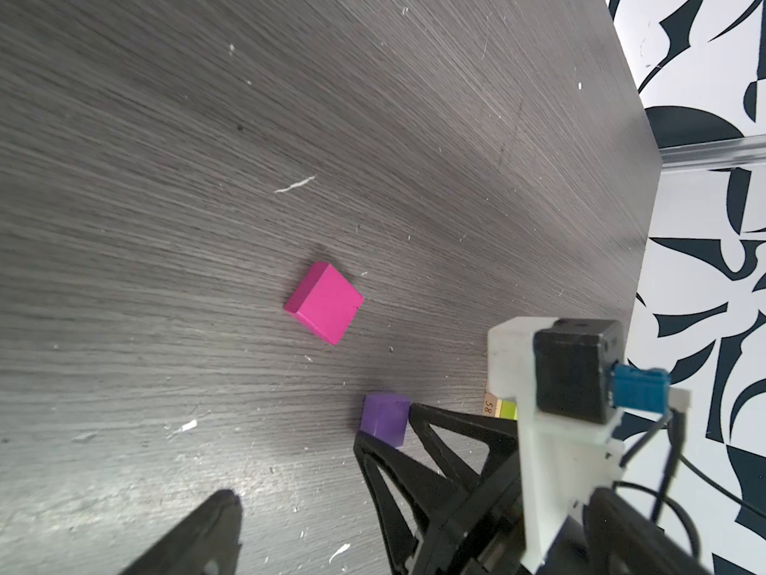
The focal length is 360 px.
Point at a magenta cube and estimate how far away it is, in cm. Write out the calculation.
Pixel: (326, 300)
Edges: (300, 283), (352, 320)
Apparent size = sqrt((352 - 300)^2 + (320 - 283)^2) = 64 px
True size: about 3.3 cm
Distance from the camera = focal length * true size / apparent size = 360 * 3.3 / 64 = 18.6 cm
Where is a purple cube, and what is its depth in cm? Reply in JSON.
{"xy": [387, 408], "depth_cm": 22.4}
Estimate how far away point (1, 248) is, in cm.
11.4
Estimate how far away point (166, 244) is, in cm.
14.5
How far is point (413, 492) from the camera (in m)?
0.158
